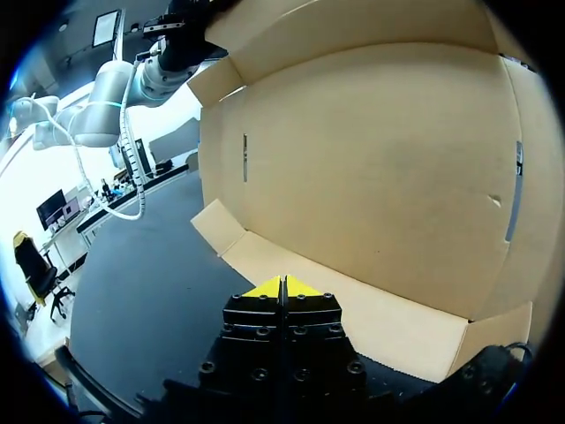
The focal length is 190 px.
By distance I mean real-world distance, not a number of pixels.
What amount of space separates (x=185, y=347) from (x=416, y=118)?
0.173 meters

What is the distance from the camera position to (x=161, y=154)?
7.714 feet

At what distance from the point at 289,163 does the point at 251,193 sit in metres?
0.051

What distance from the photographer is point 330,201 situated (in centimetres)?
10.6

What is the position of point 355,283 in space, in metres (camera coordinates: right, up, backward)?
(0.044, -0.044, -0.104)

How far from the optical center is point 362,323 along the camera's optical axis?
0.257ft

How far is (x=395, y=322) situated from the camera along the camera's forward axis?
71 mm

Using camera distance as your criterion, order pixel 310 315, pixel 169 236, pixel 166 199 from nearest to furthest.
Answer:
pixel 310 315 → pixel 169 236 → pixel 166 199

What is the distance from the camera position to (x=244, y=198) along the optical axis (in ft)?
0.542

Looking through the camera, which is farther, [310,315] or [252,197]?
[252,197]

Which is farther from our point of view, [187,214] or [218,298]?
[187,214]

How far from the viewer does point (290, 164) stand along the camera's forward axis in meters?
0.121

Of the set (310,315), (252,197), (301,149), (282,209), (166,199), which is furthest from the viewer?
(166,199)

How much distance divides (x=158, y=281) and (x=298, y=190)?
15.0 centimetres

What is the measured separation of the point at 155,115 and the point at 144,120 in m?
0.221

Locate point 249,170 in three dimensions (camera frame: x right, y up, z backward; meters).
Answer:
(-0.029, 0.035, -0.152)

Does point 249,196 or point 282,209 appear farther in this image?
point 249,196

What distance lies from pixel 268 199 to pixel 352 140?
0.258ft

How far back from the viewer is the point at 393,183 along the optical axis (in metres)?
0.077

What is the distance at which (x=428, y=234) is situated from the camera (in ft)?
0.226

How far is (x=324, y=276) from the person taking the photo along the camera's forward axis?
116 millimetres

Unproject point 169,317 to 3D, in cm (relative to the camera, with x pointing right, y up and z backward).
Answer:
(-8.3, -7.6, -10.0)

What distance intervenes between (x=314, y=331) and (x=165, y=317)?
0.109m
